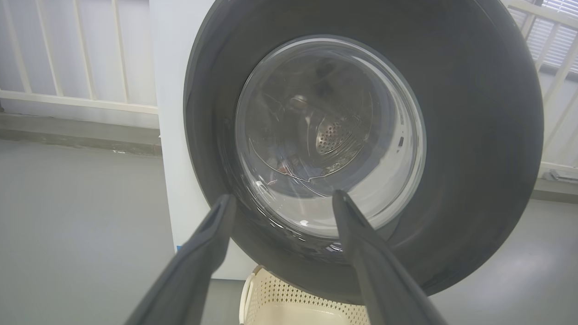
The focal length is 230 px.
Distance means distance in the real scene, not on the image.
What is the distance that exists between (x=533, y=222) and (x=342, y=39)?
1.417 meters

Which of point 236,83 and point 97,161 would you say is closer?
point 236,83

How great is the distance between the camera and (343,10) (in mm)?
326

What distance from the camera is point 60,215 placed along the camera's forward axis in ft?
2.343

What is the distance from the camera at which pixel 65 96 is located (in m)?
1.036

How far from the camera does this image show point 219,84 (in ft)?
1.205

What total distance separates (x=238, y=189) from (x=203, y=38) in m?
0.256

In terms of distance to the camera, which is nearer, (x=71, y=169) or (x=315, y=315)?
(x=315, y=315)

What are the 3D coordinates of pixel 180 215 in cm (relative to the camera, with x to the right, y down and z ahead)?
(-23.7, 11.8, 49.4)

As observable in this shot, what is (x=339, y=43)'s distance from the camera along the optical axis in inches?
14.24

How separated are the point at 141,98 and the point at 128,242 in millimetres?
713

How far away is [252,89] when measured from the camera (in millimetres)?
396

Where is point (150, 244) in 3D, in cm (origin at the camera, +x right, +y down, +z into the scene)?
(-41.5, 24.8, 67.3)

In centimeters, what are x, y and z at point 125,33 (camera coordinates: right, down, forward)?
(-69.7, -55.1, 91.5)

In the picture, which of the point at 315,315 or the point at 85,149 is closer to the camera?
the point at 315,315

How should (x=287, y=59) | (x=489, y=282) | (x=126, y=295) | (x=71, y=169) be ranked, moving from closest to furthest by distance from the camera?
(x=287, y=59)
(x=126, y=295)
(x=489, y=282)
(x=71, y=169)

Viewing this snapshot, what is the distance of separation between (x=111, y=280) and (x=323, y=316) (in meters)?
0.538

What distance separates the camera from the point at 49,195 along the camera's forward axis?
31.21 inches

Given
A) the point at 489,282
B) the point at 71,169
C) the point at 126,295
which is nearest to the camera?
the point at 126,295

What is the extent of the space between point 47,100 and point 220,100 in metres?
1.260

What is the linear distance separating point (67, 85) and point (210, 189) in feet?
3.777

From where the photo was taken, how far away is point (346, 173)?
19.37 inches

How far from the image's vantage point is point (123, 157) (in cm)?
111.4
